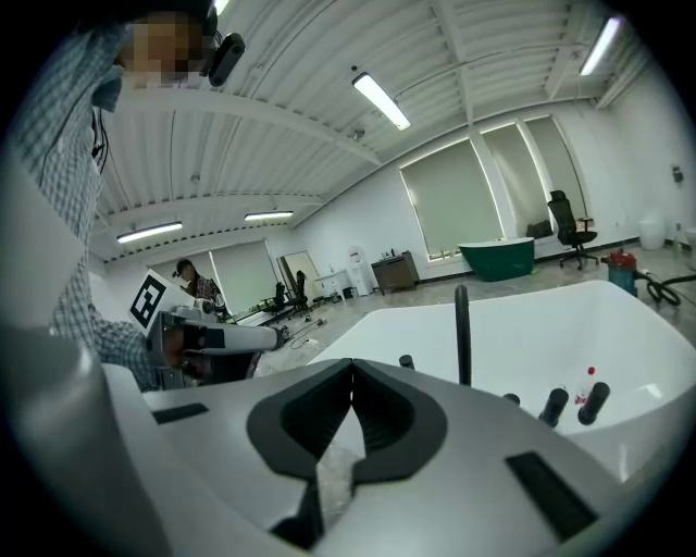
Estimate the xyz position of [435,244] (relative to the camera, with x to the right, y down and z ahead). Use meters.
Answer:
(1.870, -0.671, 3.351)

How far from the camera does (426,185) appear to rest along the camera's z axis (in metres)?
3.074

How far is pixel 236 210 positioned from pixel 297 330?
3.153 metres

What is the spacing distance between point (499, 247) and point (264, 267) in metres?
6.011

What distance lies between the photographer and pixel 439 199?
9.925ft

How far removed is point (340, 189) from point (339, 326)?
3.316m

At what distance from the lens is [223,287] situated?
412.1cm

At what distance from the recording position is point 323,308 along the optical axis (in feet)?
14.429

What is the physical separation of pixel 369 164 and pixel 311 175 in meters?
1.324

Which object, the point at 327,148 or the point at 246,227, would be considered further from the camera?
the point at 246,227

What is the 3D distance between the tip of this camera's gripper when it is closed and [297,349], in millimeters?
2627

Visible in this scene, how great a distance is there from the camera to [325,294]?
5095 mm

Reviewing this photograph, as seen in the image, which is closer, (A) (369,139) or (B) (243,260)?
(A) (369,139)

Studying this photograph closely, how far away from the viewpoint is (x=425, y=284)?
3.478m

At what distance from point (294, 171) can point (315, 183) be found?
828 millimetres

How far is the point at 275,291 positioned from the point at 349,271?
8.678 feet

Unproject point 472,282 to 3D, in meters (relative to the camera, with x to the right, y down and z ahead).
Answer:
(2.222, 0.143, 2.585)

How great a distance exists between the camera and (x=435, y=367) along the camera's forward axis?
0.492m

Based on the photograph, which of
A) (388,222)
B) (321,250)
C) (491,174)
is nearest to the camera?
(491,174)

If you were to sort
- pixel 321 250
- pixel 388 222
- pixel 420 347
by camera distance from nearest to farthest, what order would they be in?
pixel 420 347
pixel 388 222
pixel 321 250

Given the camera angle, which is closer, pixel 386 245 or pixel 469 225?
pixel 469 225

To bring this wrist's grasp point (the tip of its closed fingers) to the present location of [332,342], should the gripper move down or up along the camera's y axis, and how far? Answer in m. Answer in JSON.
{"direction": "down", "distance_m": 0.939}

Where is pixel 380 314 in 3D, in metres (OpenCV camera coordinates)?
(0.210, 0.294, 1.155)

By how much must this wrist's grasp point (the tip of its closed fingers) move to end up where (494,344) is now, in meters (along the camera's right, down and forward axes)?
(0.535, 0.205, 0.353)

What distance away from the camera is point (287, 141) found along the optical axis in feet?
6.367

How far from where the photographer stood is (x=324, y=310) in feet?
13.493

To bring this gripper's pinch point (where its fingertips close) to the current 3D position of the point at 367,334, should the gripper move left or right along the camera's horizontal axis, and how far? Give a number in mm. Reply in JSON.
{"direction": "right", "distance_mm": 101}
